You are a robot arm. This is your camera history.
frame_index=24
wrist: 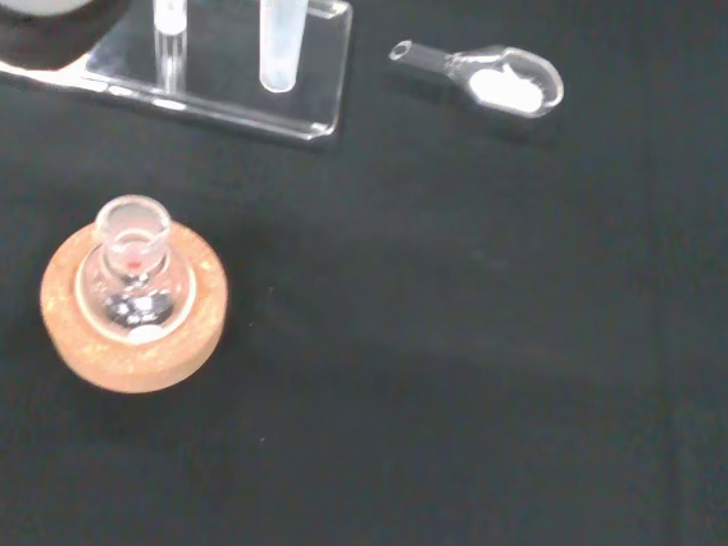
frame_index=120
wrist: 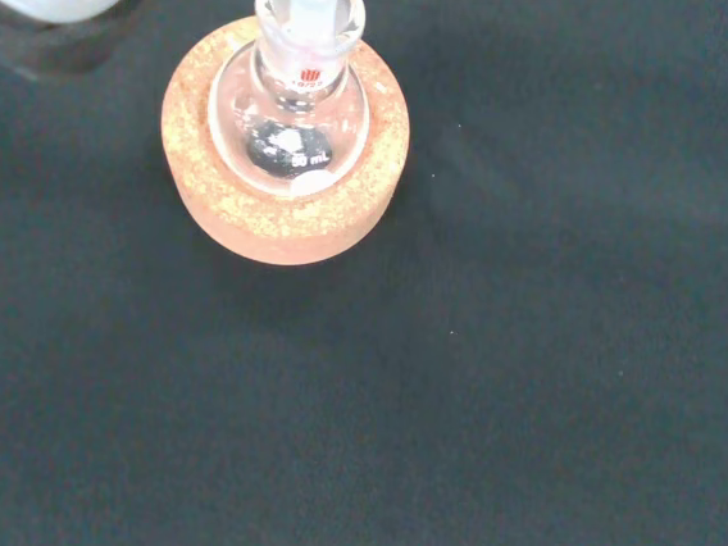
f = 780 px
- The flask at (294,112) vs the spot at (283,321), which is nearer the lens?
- the flask at (294,112)
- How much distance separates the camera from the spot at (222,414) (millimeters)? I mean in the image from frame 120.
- about 251mm
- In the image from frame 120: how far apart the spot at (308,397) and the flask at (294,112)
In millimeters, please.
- about 92mm
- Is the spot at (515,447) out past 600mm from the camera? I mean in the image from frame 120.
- nope
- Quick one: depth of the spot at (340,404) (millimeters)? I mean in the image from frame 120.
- about 256mm
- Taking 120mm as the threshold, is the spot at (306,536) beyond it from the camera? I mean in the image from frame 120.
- yep
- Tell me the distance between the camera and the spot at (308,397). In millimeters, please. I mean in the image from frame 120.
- about 256mm
